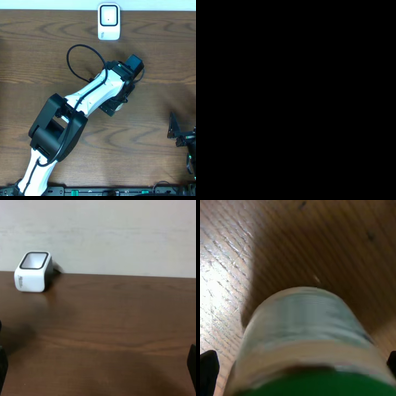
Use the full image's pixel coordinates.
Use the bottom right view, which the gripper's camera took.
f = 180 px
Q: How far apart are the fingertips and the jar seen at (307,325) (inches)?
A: 1.2 inches
